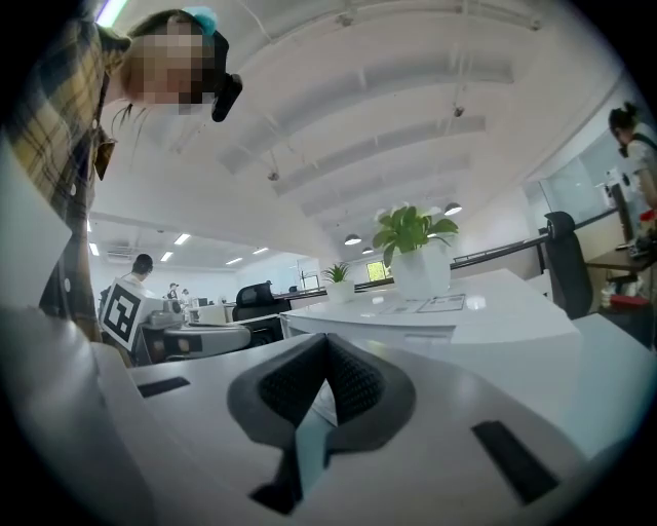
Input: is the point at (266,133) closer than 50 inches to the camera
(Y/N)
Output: N
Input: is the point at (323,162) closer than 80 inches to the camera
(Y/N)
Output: N
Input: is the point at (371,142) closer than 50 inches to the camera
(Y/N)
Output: N
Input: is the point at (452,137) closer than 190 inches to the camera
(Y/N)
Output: Y
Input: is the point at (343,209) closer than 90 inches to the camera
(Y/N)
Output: N
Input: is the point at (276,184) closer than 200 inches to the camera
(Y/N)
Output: Y
